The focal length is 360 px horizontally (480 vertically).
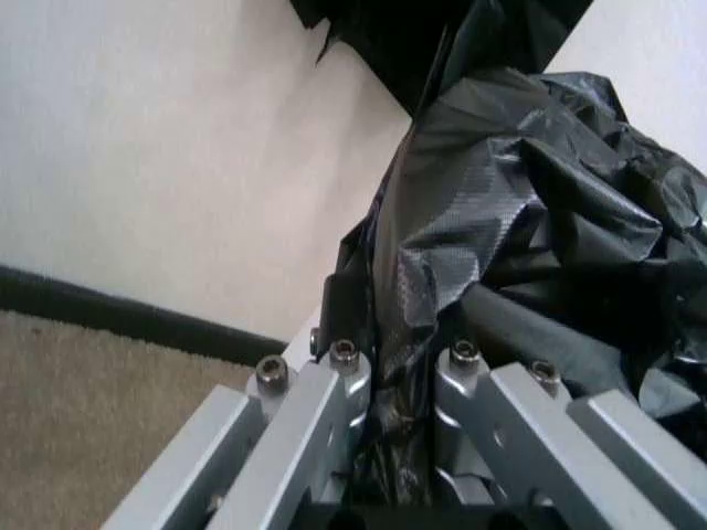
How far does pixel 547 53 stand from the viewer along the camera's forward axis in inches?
13.73

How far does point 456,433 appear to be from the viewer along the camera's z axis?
3.47 inches

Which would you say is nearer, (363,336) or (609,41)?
(363,336)

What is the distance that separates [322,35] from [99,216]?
11.33 inches

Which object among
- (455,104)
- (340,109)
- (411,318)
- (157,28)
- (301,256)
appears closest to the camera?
(411,318)

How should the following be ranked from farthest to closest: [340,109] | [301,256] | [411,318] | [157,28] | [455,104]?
1. [301,256]
2. [340,109]
3. [157,28]
4. [455,104]
5. [411,318]

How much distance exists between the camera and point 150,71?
33.2 centimetres

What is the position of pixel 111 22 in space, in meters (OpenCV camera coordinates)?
(-0.209, -0.162, 0.305)

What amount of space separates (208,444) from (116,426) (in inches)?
18.33

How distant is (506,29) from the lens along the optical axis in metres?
0.346

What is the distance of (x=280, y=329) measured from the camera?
561 millimetres

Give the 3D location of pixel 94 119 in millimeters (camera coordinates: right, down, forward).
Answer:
(-250, -110, 343)

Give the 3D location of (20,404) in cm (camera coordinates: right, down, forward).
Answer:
(-36.5, 11.1, 38.8)

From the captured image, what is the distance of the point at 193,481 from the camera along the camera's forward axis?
6.1 centimetres

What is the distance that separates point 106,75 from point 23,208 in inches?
6.02

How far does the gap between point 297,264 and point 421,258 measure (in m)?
0.413

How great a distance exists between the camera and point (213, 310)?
508mm

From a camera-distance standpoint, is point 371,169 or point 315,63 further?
point 371,169

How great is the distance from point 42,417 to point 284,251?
306 mm

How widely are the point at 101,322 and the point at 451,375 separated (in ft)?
1.711

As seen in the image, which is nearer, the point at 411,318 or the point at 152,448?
the point at 411,318

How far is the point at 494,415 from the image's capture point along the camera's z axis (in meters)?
0.076

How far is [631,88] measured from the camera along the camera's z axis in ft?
1.533
